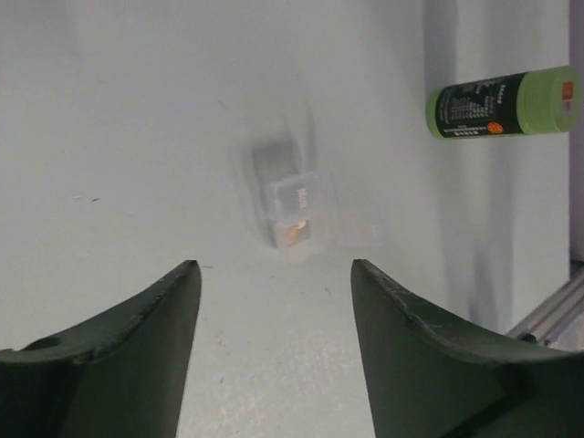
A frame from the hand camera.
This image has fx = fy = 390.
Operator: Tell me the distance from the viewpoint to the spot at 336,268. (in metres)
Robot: 0.327
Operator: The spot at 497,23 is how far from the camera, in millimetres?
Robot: 423
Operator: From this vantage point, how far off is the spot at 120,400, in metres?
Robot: 0.075
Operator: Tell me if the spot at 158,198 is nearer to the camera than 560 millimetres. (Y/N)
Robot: Y
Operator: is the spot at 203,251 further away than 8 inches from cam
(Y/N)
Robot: Y
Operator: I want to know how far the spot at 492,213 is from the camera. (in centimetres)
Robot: 45.9
